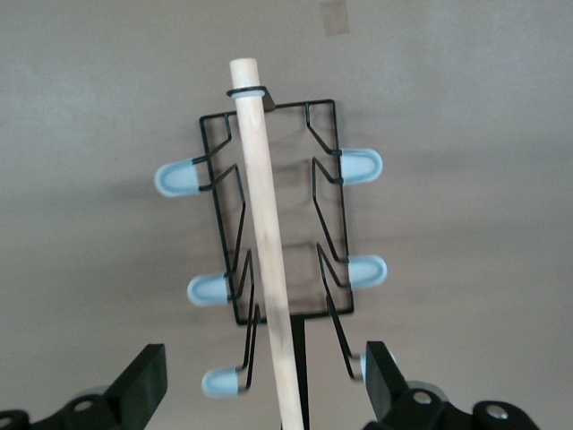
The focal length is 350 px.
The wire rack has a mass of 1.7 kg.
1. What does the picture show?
A black wire rack with light blue tips and a pale wooden rod stand in front of a plain greyish surface, with black gripper fingers at the lower corners.
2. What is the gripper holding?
Nothing; its fingers are open.
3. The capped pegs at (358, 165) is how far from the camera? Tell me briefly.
Approximately 20.4 cm.
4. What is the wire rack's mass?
The wire rack's mass is 1.7 kg.
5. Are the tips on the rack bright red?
No, they're light blue.
